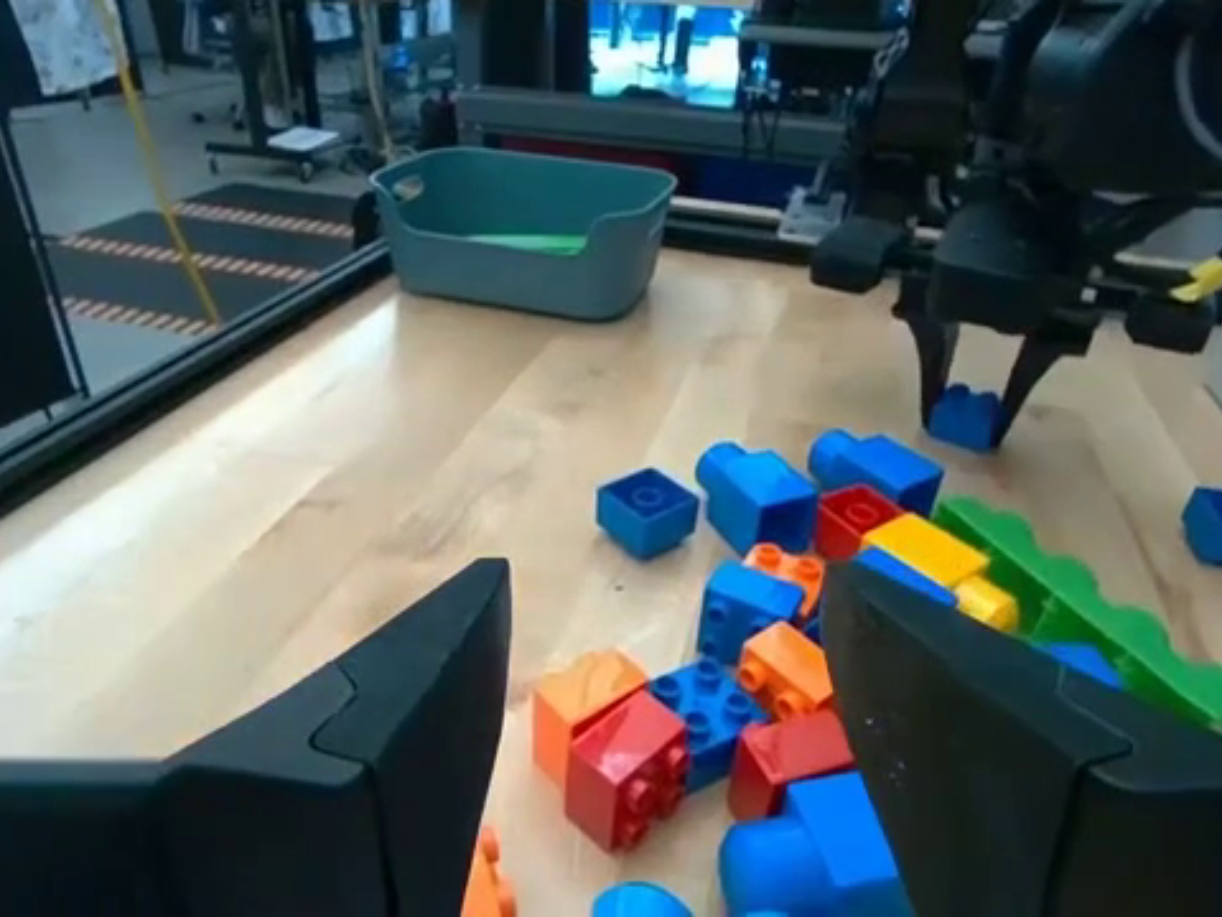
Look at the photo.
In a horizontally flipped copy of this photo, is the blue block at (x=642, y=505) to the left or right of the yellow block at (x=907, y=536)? Right
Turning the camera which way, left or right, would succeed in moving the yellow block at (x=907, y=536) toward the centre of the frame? Right
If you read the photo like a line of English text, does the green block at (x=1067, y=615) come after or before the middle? After
